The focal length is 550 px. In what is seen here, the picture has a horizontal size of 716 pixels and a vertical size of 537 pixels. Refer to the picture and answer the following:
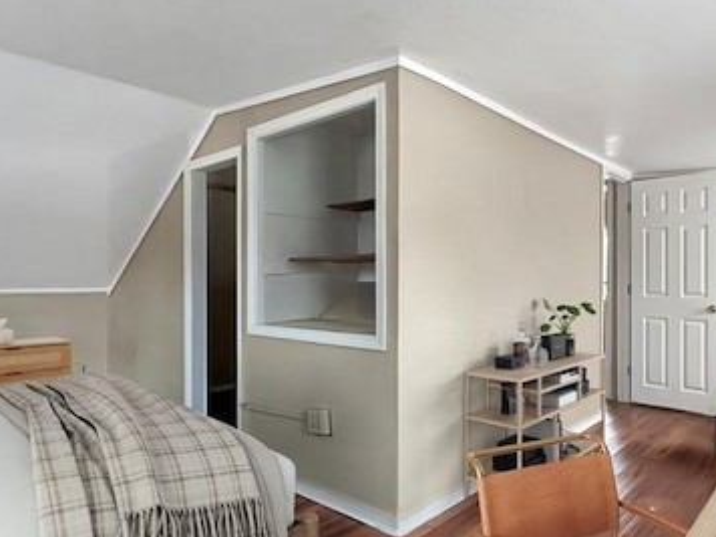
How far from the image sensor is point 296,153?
12.3 ft

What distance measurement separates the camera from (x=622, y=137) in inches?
157

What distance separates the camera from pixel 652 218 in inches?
198

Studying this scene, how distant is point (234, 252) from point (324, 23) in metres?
3.06

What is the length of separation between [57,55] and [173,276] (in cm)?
182

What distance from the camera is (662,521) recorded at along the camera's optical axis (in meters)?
1.48

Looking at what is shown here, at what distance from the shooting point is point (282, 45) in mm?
2574

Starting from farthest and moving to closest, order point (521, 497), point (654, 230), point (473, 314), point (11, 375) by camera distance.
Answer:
1. point (654, 230)
2. point (11, 375)
3. point (473, 314)
4. point (521, 497)

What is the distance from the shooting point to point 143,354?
4.55 m

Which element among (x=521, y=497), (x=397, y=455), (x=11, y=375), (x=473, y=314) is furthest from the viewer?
(x=11, y=375)

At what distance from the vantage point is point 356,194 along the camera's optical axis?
4127 mm

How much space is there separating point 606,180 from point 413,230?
125 inches

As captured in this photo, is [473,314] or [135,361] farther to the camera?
[135,361]

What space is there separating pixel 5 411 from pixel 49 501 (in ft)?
2.21

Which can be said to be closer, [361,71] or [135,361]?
[361,71]

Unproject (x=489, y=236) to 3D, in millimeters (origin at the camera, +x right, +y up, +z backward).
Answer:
(791, 188, -3278)

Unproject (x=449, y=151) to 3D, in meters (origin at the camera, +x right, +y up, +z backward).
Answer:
(0.49, 0.62, -2.96)

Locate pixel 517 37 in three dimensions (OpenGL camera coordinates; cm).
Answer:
(69, 99, -239)

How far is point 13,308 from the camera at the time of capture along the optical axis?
451cm

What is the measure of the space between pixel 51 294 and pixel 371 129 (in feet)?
9.73

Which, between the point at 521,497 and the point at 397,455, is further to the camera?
the point at 397,455

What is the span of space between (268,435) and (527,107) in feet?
8.32

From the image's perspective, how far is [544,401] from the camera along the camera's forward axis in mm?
3245
